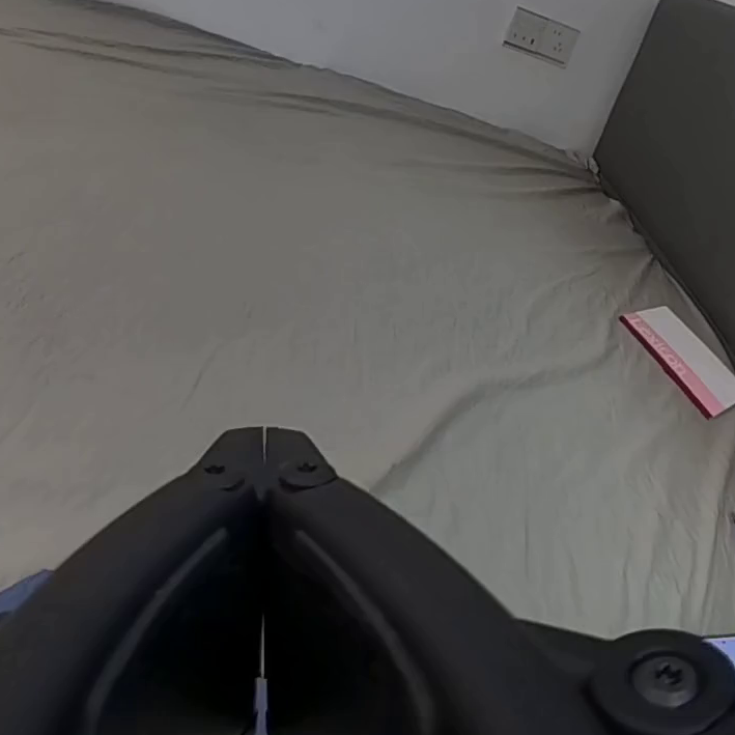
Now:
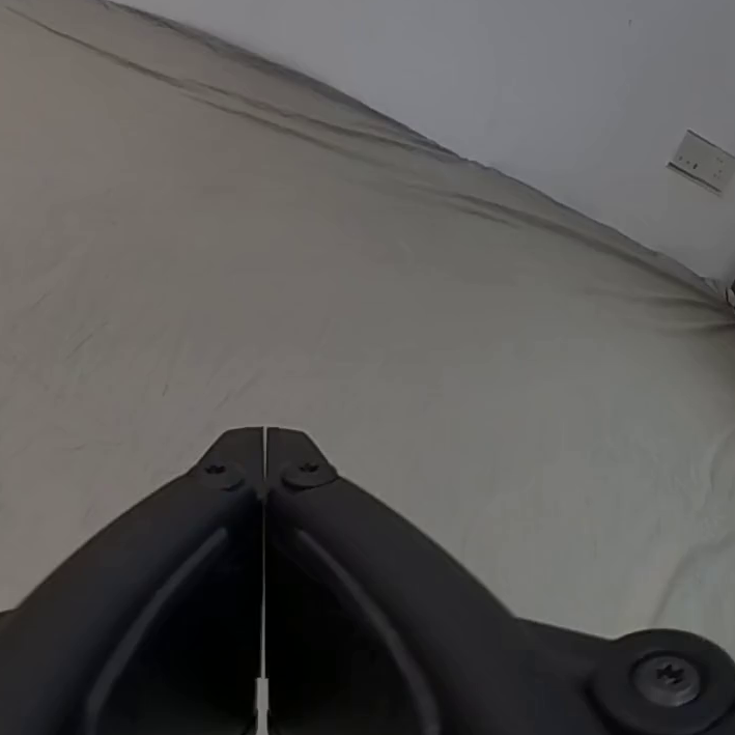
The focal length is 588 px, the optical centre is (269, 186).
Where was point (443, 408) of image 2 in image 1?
[206, 265]
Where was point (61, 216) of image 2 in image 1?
out of view
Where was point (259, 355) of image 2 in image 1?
[32, 233]
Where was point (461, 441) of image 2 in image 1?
[220, 290]
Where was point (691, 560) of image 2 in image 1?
[487, 395]
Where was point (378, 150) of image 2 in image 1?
[200, 65]
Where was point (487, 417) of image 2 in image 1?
[253, 270]
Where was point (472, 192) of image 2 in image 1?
[294, 90]
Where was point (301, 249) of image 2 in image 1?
[92, 150]
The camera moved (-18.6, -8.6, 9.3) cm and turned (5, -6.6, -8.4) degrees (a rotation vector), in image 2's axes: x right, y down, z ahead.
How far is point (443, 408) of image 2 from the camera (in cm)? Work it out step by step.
In image 1: (206, 265)
Lens distortion: too large to triangulate
Estimated depth ≈ 54.6 cm
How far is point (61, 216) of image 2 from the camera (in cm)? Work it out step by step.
In image 1: out of view, so can't triangulate
Estimated depth ≈ 60.9 cm
